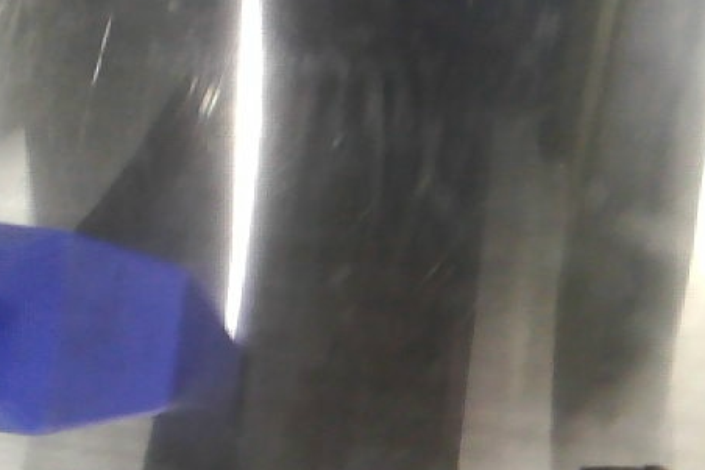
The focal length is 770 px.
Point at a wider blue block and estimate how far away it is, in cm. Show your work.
Location: (5, 328)
Endpoints: (33, 433), (58, 232)
Span in pixels = sqrt((58 - 33)**2 + (433 - 232)**2) = 203 px
Real span ~ 4.2 cm
Distance from the camera = focal length * real span / span in pixels = 770 * 4.2 / 203 = 15.9 cm
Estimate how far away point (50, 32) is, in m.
0.240
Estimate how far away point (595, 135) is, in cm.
21.4
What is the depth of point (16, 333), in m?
0.160
